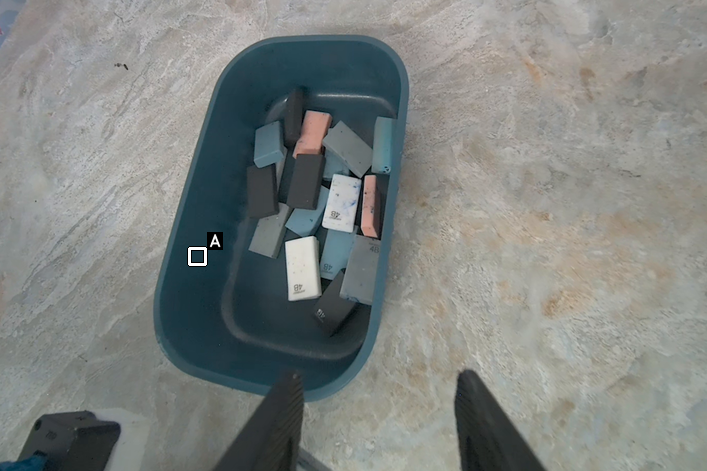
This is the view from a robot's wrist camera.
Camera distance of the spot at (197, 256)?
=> Close to 0.275 m.
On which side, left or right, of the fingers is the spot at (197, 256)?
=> Left, judging by the image.
